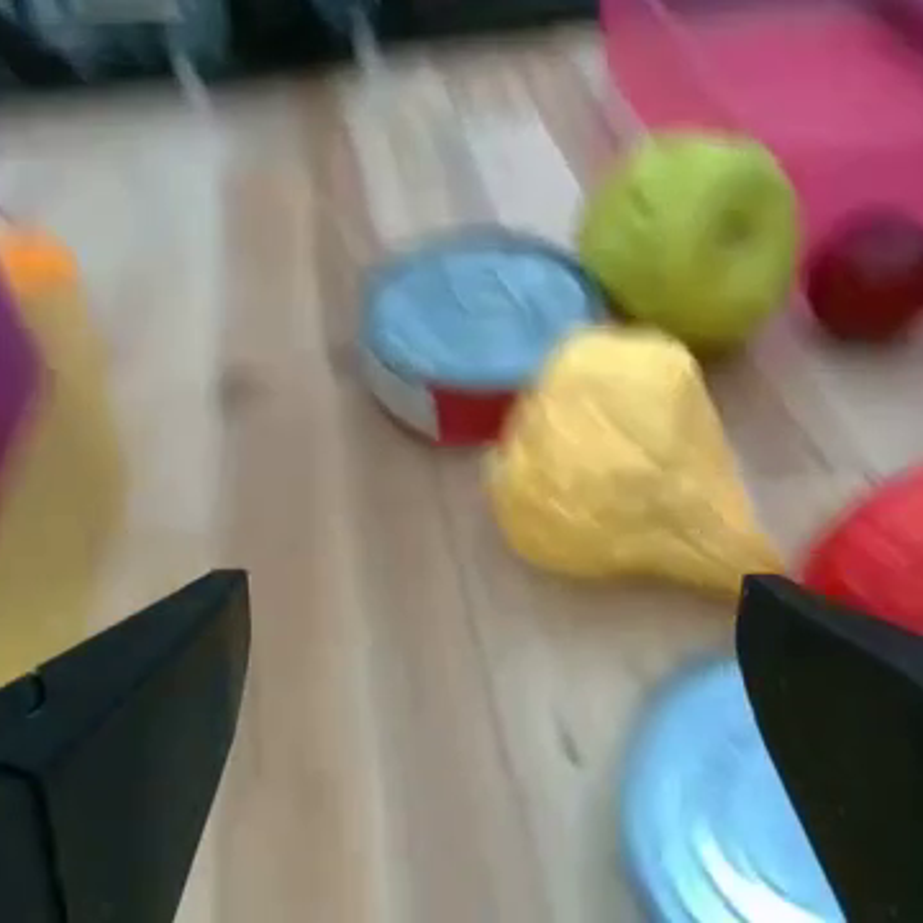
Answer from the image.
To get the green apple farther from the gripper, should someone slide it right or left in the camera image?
right

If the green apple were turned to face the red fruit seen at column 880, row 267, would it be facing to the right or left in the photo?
right

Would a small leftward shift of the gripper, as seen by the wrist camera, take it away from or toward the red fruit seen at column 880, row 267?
away from

